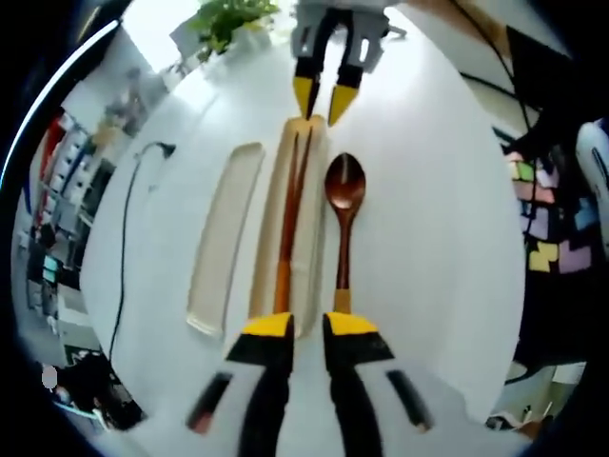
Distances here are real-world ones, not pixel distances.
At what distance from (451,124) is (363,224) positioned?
0.651 ft

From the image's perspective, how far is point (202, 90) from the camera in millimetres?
470

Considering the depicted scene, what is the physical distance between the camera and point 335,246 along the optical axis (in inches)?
6.87

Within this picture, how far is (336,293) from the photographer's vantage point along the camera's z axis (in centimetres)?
15.1

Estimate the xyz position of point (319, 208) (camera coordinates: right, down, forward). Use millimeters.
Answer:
(8, -17, 192)

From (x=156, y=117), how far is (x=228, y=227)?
796 mm

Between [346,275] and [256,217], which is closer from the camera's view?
[346,275]

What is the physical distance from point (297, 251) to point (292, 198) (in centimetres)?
5.5

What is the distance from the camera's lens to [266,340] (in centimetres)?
7.6

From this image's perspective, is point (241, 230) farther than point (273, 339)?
Yes

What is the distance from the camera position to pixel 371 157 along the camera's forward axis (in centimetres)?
20.1

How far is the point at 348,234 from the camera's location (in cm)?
17.0

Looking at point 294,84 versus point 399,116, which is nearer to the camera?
point 294,84

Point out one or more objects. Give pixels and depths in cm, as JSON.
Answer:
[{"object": "chopsticks", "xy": [291, 224], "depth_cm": 18.8}, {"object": "wooden spoon", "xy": [343, 224], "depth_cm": 17.3}]

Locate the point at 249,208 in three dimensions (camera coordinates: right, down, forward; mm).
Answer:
(-68, -19, 214)

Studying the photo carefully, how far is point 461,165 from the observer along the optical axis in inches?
6.72

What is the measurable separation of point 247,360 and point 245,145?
0.859ft

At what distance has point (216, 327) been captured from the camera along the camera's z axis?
17.0 cm
